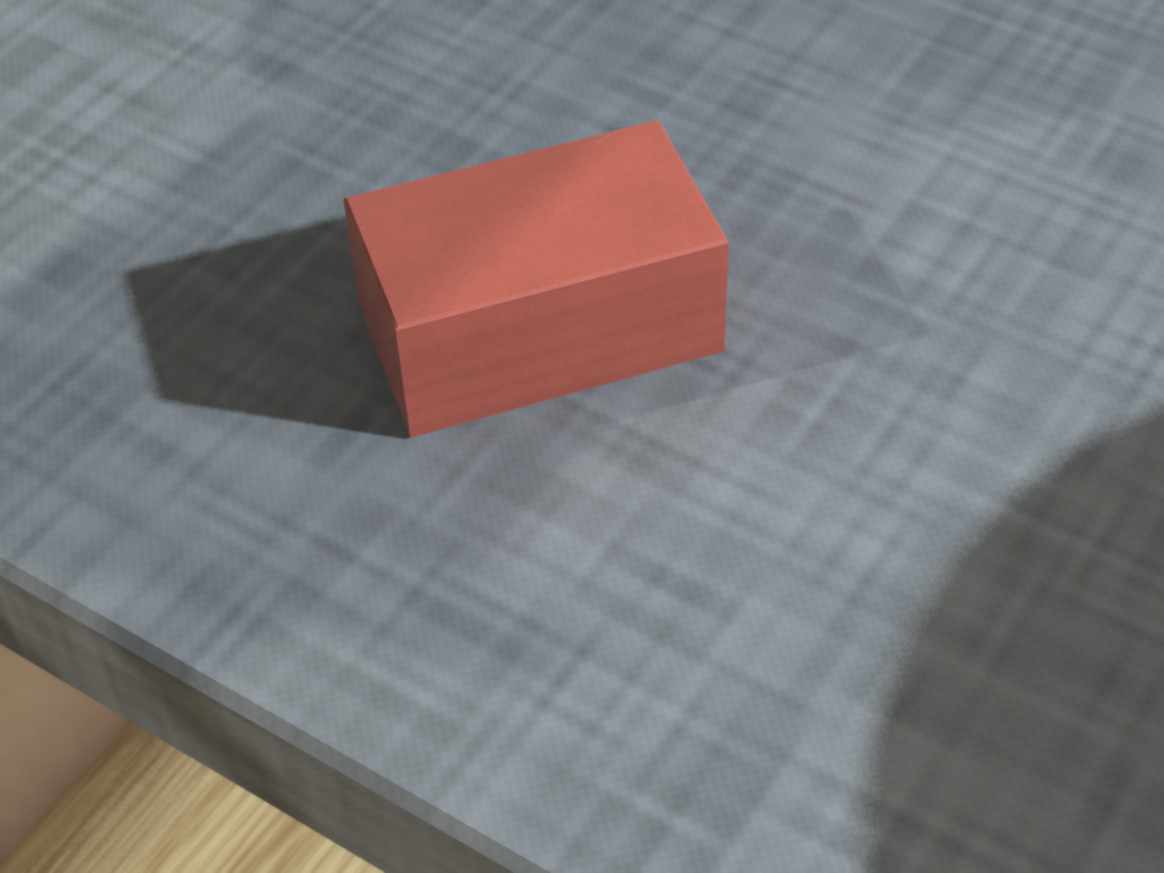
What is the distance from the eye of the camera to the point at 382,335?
0.34 meters

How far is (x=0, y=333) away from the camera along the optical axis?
36.3 centimetres

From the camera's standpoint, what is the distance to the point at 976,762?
0.30m

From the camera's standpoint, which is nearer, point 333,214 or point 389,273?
point 389,273

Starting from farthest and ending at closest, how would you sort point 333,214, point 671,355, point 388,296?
1. point 333,214
2. point 671,355
3. point 388,296

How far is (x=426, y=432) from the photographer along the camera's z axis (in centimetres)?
34.4

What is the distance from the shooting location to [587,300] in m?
0.33

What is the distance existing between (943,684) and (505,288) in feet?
0.31

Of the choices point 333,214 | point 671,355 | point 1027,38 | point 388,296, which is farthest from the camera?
point 1027,38

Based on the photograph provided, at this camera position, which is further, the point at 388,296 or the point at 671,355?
the point at 671,355

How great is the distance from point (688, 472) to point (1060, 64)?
13.1 centimetres

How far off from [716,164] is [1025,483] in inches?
3.68

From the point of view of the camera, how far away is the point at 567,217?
13.35 inches

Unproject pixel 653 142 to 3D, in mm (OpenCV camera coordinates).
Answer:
(12, -51, 351)

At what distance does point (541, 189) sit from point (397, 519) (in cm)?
6.1

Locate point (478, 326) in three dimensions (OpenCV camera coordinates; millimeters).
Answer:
(-17, -18, 329)

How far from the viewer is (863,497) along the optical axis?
33.4cm

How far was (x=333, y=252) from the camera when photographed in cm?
37.5

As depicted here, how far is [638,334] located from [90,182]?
0.12m

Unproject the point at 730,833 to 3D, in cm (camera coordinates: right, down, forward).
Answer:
(2.2, 5.8, 29.3)

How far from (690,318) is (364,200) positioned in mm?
59

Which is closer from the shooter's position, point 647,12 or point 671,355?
point 671,355

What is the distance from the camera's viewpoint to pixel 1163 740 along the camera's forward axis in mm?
302
